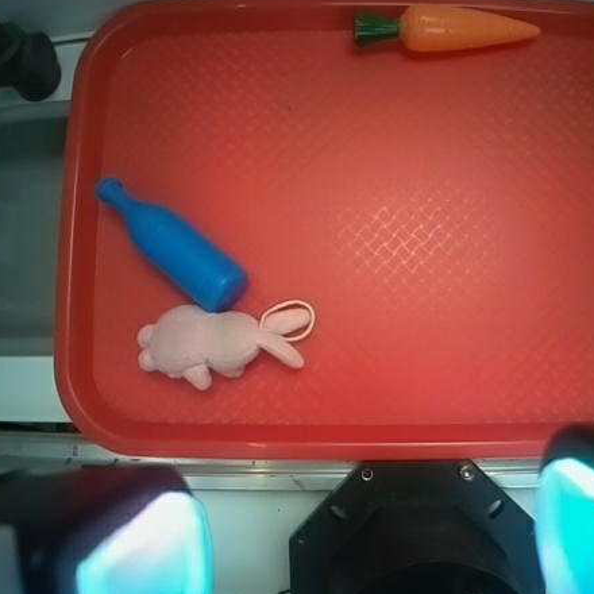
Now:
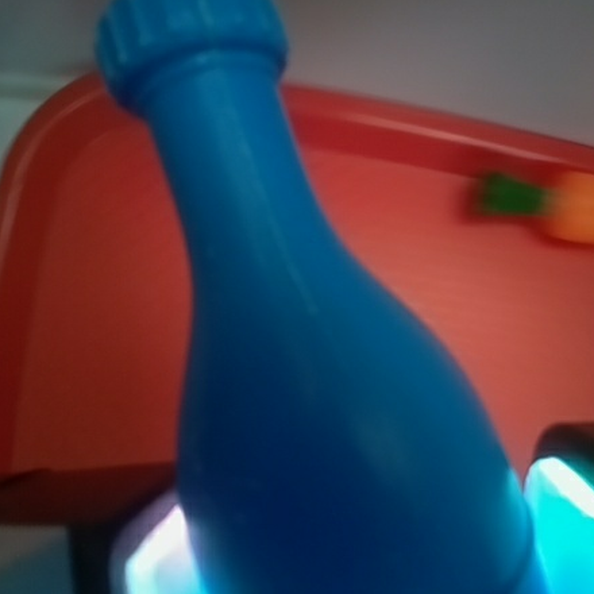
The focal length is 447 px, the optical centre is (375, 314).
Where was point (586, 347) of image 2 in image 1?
[449, 117]
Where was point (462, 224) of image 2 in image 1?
[354, 59]
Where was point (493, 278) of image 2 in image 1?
[379, 86]
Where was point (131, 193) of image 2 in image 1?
[149, 77]
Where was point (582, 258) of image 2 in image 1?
[438, 64]
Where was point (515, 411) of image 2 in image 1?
[406, 163]
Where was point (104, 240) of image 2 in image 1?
[137, 107]
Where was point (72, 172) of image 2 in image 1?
[114, 73]
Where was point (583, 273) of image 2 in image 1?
[440, 72]
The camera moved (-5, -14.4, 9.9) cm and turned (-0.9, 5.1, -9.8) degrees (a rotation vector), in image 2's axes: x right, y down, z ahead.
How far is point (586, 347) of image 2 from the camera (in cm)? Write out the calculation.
In image 1: (449, 117)
Lens distortion: small
With the camera's turn undone = (449, 117) rotated by (0.9, -5.1, 9.8) degrees = (442, 123)
Disparity in y = 123 - 347 = -224 px
Pixels from centre = 123 - 314 = -191 px
Depth = (focal length * move down - pixels from centre * move ahead) / disparity = (447 * (-14.4) - (-191) * 9.9) / (-224) = (-6436.8 - (-1890.9)) / (-224) = -4545.9 / (-224) = 20.3 cm
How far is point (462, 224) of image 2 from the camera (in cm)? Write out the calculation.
In image 1: (354, 59)
Lens distortion: too large to triangulate
Depth ~ 20.0 cm
